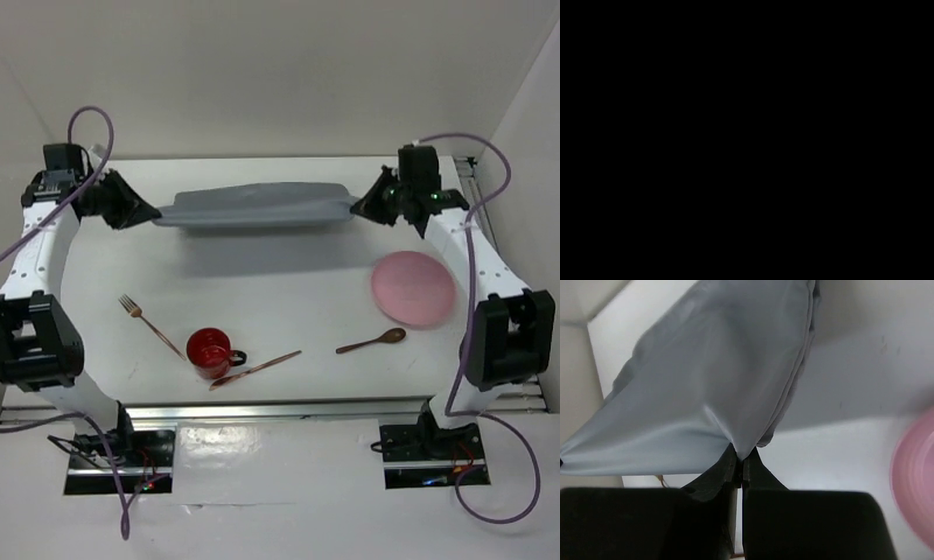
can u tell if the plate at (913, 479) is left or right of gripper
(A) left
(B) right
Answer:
(B)
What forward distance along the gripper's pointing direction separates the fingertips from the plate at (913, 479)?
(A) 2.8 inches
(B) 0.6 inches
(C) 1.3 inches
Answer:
(C)
